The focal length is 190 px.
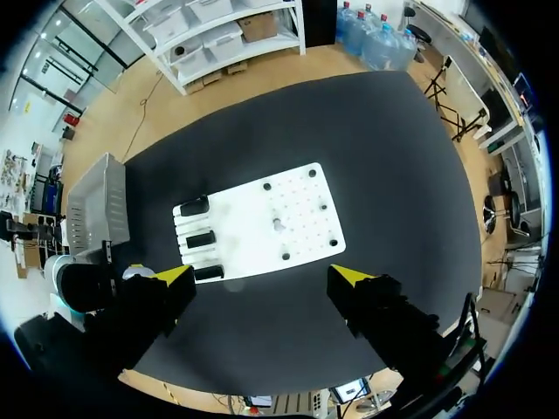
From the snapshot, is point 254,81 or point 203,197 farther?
point 254,81

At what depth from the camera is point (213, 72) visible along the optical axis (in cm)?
128.3

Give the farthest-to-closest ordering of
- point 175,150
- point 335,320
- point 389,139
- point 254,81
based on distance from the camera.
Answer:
point 254,81, point 175,150, point 389,139, point 335,320

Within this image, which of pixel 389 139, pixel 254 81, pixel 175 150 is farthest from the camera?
pixel 254 81

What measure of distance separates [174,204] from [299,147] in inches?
10.82

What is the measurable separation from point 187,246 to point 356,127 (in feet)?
1.271

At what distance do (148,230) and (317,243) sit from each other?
357 mm

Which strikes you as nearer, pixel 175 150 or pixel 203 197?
pixel 203 197

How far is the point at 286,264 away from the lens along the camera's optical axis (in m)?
0.291

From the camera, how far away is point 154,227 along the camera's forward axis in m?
0.353

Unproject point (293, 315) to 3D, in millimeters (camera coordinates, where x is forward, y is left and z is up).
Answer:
(281, -45, -197)

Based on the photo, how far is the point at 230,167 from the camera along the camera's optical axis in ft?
1.119

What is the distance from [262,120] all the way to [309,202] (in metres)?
0.187

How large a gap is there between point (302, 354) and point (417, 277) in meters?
0.268

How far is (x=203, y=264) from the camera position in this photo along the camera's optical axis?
1.034 ft

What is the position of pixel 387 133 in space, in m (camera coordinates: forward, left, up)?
(0.297, -0.241, 0.143)

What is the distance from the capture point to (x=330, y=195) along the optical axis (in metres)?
0.296

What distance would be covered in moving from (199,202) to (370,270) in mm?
320

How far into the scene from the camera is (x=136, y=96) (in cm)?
156.3

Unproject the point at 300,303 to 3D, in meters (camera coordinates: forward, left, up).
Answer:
(0.283, -0.057, -0.172)

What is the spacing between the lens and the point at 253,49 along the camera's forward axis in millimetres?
1127

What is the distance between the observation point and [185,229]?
0.330m

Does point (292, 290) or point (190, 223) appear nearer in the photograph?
point (292, 290)
